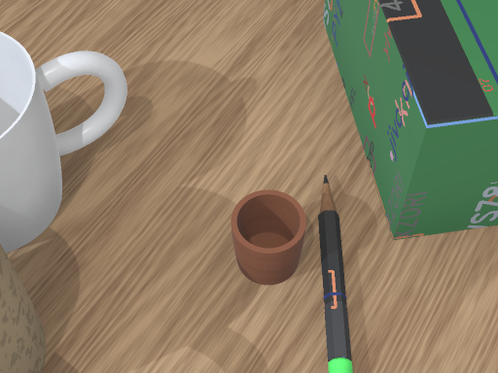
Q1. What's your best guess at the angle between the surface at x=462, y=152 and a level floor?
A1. About 90 deg

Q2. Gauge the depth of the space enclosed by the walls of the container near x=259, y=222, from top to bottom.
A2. About 0.028 meters

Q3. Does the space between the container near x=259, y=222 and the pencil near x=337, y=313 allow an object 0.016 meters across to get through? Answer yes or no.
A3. No

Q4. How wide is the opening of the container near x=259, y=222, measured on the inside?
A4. About 0.026 meters

